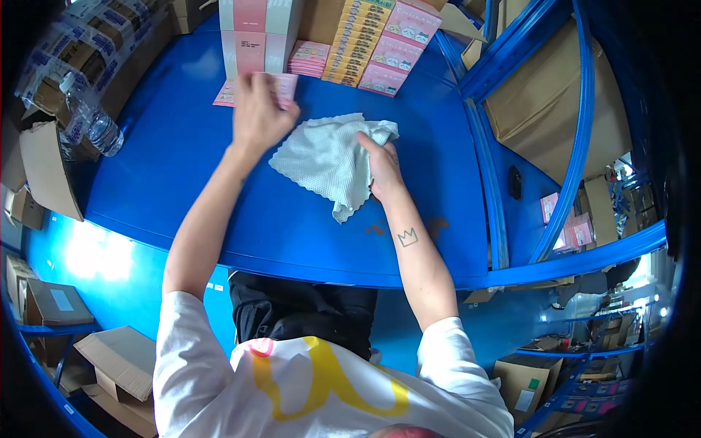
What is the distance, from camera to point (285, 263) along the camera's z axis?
328mm

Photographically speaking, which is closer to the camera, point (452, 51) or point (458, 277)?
point (458, 277)

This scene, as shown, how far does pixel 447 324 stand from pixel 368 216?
227 mm

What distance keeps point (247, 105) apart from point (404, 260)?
0.339 m

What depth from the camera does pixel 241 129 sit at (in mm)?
289

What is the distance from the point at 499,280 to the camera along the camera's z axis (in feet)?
1.334

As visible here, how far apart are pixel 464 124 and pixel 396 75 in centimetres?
27.9

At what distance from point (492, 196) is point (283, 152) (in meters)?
0.504

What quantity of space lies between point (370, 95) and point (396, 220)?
322 millimetres

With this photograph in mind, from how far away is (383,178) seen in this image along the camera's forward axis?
33.7cm

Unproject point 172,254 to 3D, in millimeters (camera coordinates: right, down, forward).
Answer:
(-220, 64, 232)

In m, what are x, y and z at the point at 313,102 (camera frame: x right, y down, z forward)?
(-0.053, -0.214, 0.426)

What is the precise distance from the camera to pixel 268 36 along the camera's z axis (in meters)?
0.297

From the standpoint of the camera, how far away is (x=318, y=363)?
30.4 centimetres

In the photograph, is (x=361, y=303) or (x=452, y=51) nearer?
(x=361, y=303)

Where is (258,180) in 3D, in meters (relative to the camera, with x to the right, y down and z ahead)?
(-0.132, -0.041, 0.349)

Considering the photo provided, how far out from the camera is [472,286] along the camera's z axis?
1.343 feet

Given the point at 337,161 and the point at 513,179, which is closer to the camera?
the point at 337,161

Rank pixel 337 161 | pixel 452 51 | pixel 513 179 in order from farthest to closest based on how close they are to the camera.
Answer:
pixel 452 51 > pixel 513 179 > pixel 337 161

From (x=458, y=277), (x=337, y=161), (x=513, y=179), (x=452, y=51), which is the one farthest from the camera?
(x=452, y=51)

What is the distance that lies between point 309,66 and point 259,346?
585 millimetres

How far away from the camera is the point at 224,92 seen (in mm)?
374

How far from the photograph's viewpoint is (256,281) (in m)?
0.503
